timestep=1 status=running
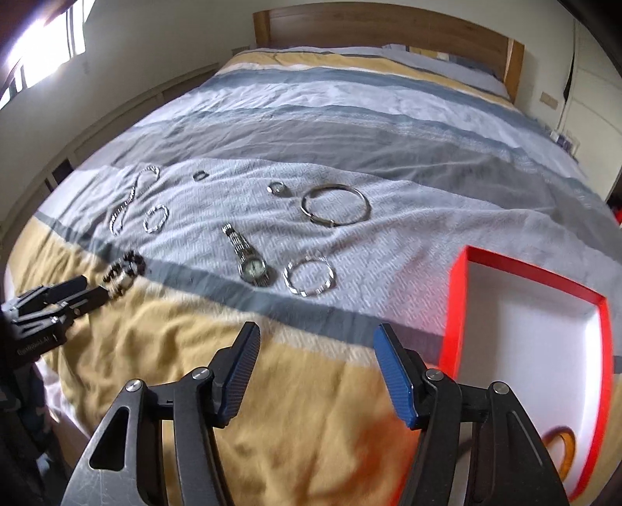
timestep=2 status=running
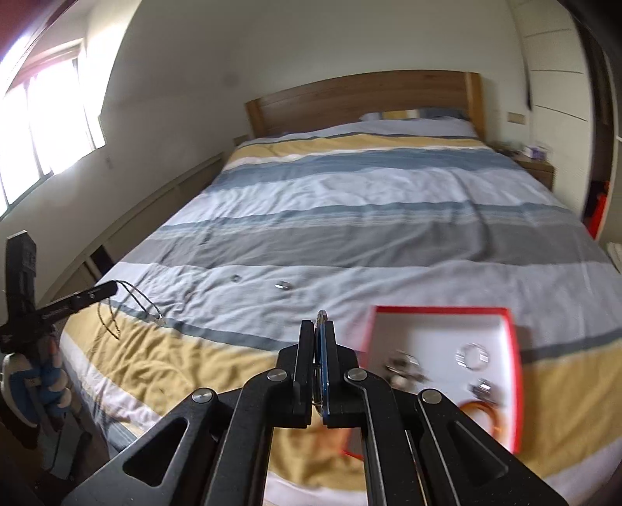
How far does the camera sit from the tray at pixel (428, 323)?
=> Around 0.316 m.
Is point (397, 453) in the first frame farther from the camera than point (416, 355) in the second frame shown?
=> Nope.
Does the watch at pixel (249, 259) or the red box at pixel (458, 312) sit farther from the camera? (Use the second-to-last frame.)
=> The watch.
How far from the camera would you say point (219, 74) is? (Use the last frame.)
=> Around 1.471 m.
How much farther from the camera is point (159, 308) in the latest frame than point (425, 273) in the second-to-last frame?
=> 0.292 m.
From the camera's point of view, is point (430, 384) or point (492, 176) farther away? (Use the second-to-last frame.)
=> Point (492, 176).
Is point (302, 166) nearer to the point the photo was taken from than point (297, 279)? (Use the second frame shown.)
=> Nope.
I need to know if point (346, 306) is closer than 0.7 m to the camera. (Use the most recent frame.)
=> Yep.
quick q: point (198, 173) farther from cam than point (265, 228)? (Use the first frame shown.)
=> Yep.
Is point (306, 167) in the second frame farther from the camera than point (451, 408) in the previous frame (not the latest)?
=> Yep.
